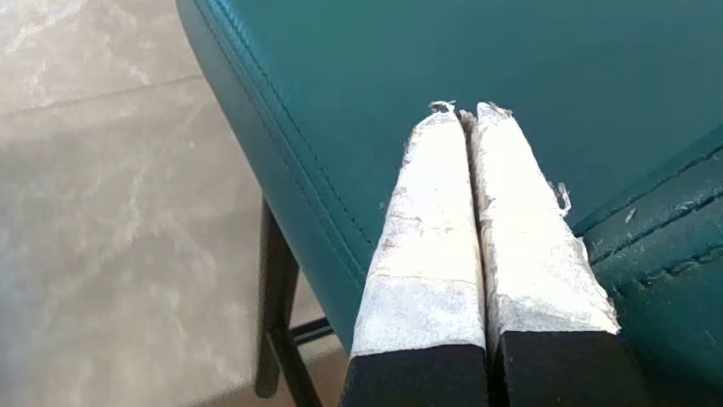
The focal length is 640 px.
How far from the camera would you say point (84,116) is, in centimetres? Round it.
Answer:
109 centimetres
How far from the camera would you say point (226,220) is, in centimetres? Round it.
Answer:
96 centimetres
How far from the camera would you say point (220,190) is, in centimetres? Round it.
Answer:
100 centimetres
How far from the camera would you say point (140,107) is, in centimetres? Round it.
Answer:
111 centimetres
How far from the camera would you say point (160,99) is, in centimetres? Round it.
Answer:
113 centimetres
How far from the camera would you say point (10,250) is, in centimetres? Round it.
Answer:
91 centimetres
